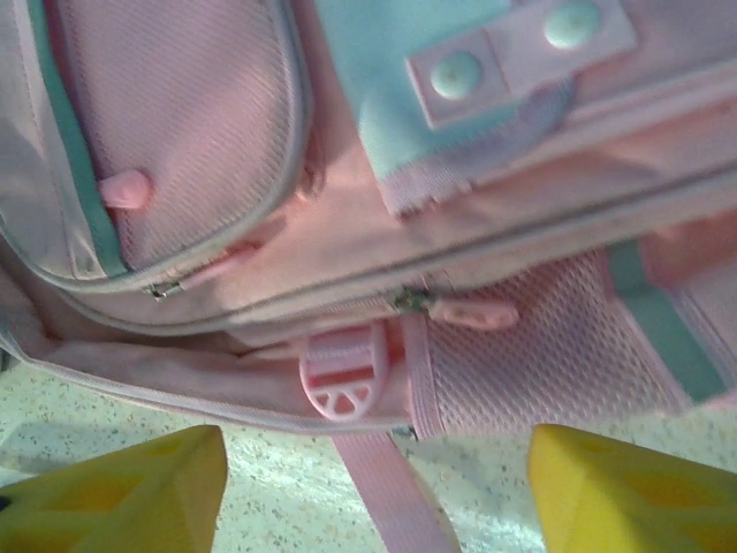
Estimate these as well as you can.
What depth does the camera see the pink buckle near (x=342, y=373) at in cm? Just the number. 16.4
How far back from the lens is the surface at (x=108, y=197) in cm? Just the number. 16.7
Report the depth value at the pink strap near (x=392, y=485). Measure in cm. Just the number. 21.2
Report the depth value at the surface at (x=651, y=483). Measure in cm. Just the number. 7.1
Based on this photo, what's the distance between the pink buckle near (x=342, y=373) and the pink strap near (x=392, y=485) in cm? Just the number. 8.2
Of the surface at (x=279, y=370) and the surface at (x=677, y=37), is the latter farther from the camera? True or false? False.
